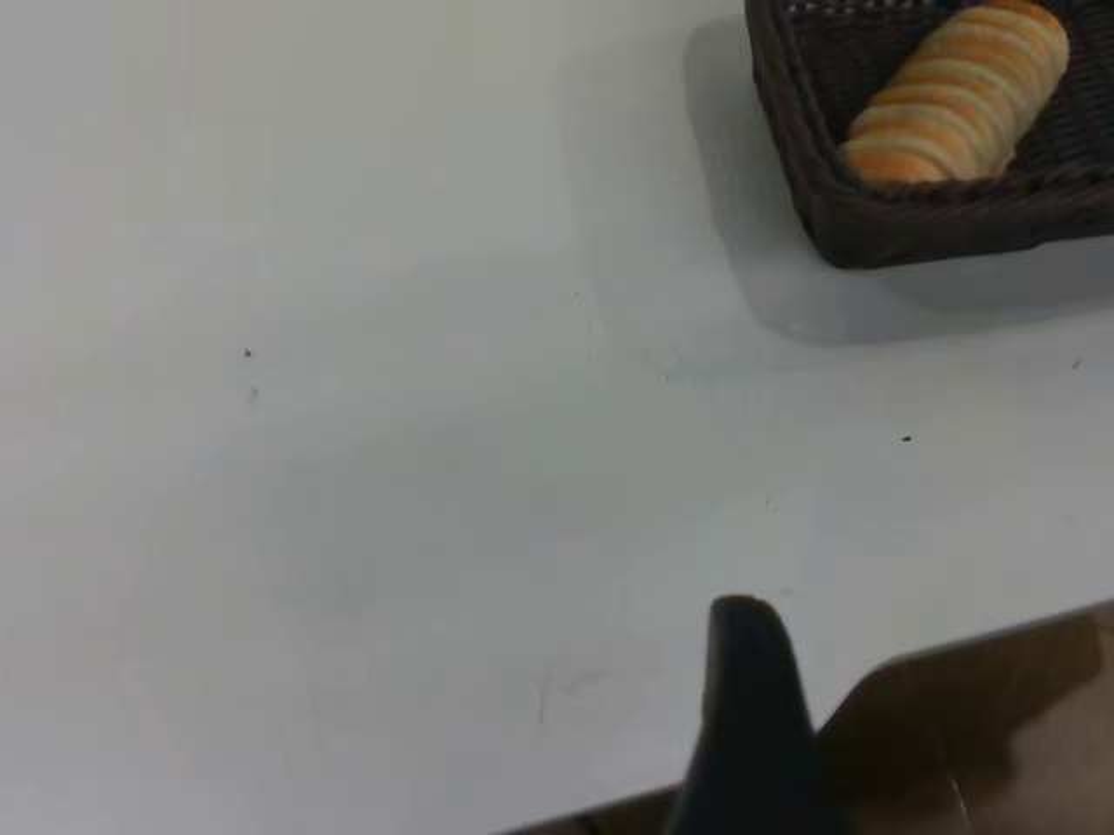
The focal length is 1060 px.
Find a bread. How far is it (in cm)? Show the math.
Position in the image: (963, 91)
Endpoints: (911, 56), (1015, 151)
Size in pixels = √((1015 − 911)² + (151 − 56)²) = 141 px
Real size ≈ 6.4 cm
Distance = focal length × real size ÷ size in pixels = 1060 × 6.4 ÷ 141 = 48.1 cm
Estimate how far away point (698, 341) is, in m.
0.491
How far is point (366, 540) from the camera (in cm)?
45.4
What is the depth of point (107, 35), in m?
0.569
